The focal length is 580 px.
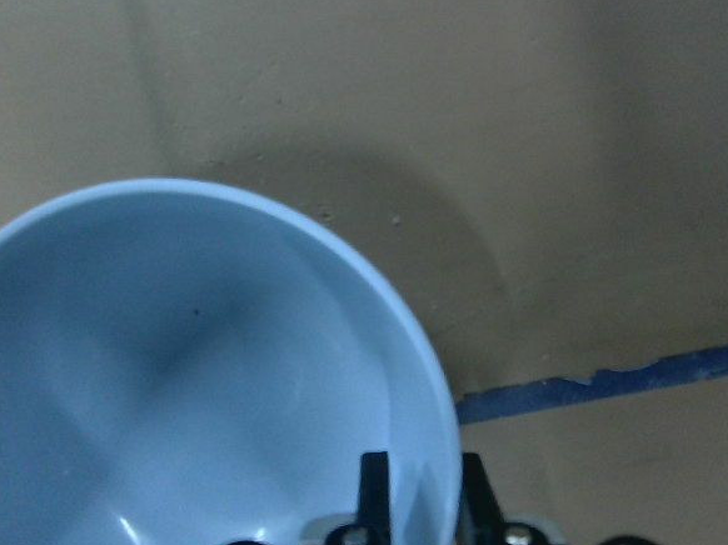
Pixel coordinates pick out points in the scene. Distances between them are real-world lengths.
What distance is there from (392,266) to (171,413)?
0.274 feet

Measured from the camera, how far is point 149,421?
7.28 inches

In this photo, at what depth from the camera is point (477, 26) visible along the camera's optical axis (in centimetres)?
17.7

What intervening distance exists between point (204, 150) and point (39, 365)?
79 mm

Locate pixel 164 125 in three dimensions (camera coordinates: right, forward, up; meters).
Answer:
(-0.063, 0.185, 0.046)

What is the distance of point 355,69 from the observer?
180 millimetres

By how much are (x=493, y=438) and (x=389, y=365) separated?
54 millimetres

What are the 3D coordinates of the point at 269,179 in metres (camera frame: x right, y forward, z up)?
(-0.030, 0.185, 0.030)

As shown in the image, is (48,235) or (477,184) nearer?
(48,235)

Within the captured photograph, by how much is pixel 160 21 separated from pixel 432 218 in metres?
0.10

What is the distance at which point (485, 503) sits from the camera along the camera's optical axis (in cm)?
12.8

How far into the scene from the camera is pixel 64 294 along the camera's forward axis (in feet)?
0.52

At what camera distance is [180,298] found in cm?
17.2

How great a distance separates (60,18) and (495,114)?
0.14m

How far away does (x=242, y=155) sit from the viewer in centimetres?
18.5

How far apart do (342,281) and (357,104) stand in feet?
0.20

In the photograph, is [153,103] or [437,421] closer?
[437,421]

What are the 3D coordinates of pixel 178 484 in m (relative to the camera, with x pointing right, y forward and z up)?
(-0.059, 0.185, -0.067)

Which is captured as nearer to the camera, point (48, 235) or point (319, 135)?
point (48, 235)

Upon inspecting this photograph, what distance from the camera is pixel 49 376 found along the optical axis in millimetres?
170

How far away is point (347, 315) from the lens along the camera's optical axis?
0.17 metres
